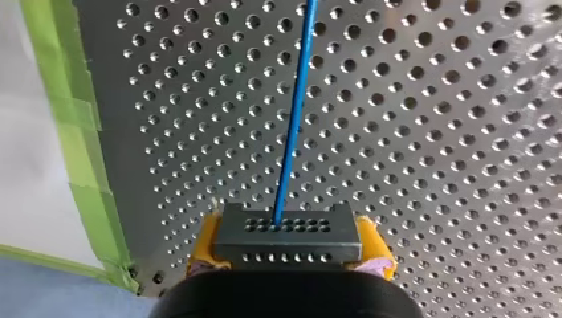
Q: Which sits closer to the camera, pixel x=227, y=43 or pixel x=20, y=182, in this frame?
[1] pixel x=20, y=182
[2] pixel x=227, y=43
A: [2]
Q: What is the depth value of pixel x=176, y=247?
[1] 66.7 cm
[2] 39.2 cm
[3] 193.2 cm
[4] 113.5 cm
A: [2]
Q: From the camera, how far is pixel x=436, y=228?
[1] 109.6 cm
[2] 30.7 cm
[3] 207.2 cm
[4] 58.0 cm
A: [2]
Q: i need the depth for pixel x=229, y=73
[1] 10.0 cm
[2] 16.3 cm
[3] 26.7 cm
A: [3]
